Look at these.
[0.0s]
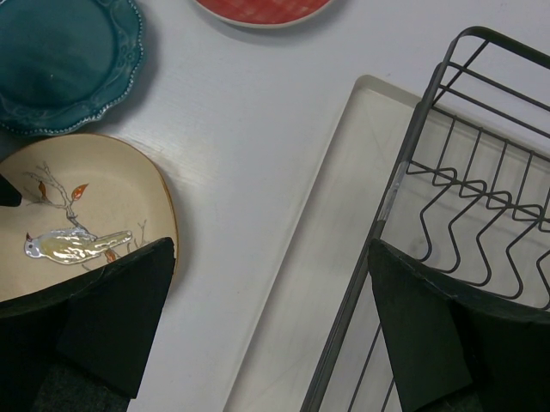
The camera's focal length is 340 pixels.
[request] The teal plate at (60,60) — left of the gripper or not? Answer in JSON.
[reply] {"result": true}
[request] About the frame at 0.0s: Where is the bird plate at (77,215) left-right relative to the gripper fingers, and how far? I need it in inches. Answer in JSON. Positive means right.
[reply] {"right_in": -8.2}
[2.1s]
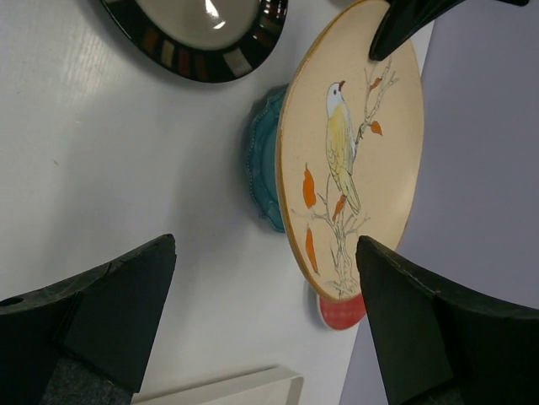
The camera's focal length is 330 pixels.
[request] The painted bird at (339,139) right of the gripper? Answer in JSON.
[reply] {"result": true}
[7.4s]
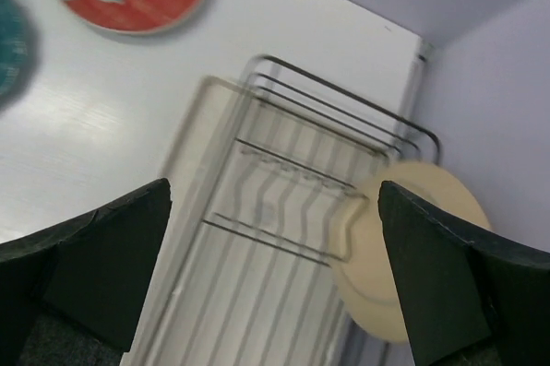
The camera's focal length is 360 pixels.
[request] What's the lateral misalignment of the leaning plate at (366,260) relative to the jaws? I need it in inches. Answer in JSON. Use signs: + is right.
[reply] {"right_in": 3.7}
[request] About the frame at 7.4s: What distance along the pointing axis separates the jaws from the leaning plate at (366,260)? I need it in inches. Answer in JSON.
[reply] {"result_in": 3.1}
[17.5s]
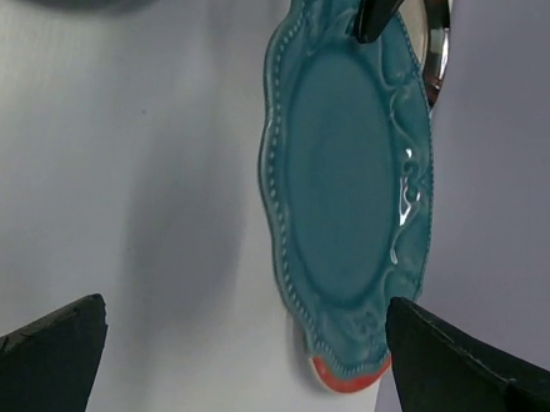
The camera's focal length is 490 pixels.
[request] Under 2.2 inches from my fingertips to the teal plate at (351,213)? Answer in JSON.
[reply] {"result": false}
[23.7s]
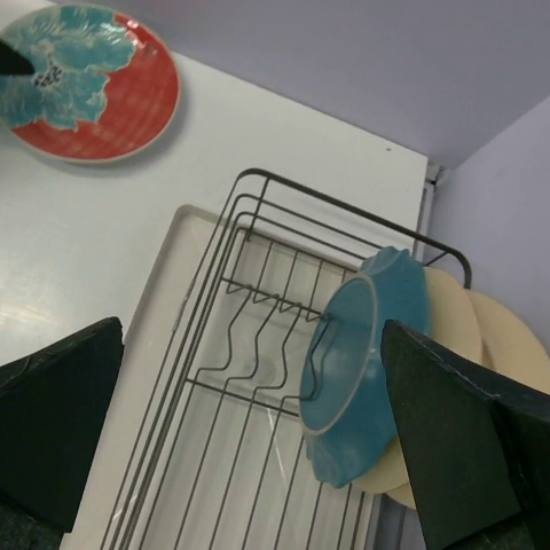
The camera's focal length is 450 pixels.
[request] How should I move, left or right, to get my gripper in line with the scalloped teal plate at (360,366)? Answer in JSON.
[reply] {"result": "right"}
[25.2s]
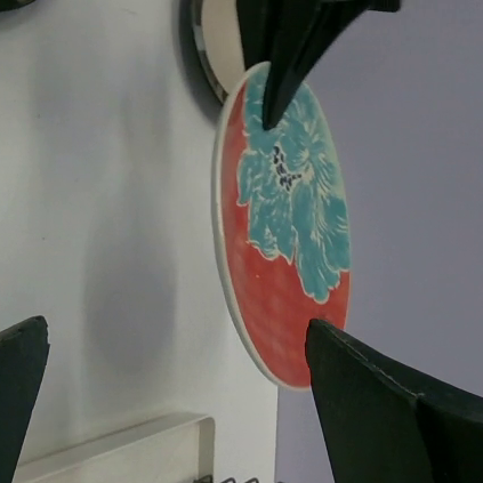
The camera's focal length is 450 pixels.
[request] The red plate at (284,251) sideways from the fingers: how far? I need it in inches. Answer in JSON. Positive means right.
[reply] {"right_in": 2.7}
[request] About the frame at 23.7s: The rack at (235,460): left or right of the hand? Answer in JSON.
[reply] {"result": "left"}
